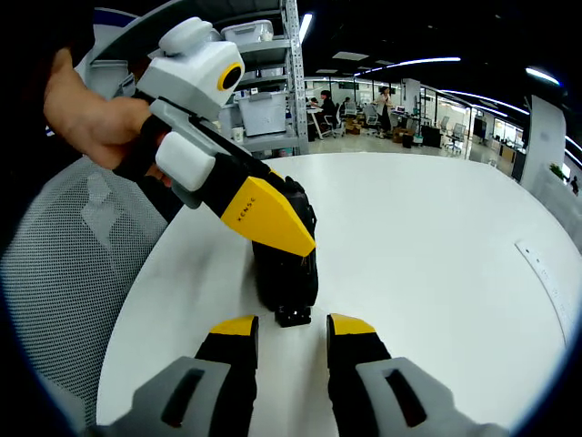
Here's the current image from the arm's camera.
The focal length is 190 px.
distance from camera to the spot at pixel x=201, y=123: 5.3 in
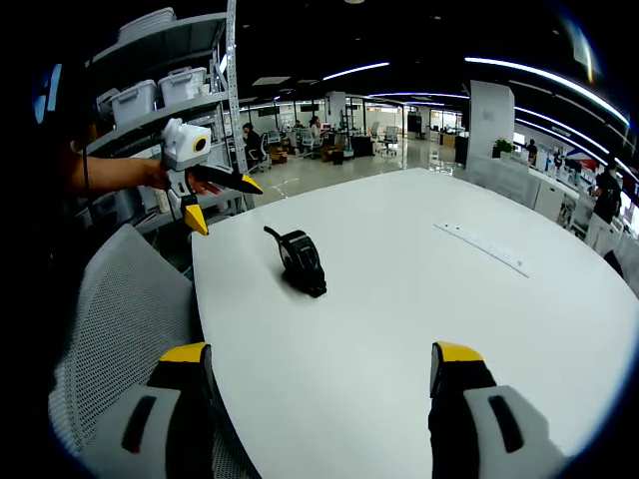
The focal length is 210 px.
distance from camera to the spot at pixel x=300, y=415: 7.1 in
